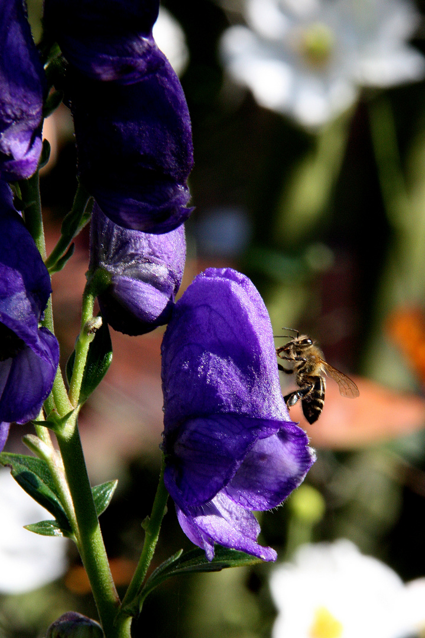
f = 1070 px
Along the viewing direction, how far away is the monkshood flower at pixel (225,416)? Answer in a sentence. In this image, the depth of the monkshood flower at pixel (225,416) is roughly 153 millimetres.
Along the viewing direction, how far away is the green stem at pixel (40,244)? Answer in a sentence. In this image, the depth of the green stem at pixel (40,244) is roughly 153 millimetres.
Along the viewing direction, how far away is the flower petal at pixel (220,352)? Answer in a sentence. In this image, the depth of the flower petal at pixel (220,352) is roughly 158 millimetres.
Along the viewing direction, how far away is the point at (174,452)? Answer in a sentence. In this image, the depth of the point at (174,452) is roughly 157 millimetres.
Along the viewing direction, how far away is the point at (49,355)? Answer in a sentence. In this image, the depth of the point at (49,355) is roughly 141 millimetres.
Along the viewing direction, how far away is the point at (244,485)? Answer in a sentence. In this image, the depth of the point at (244,485) is roughly 158 millimetres.
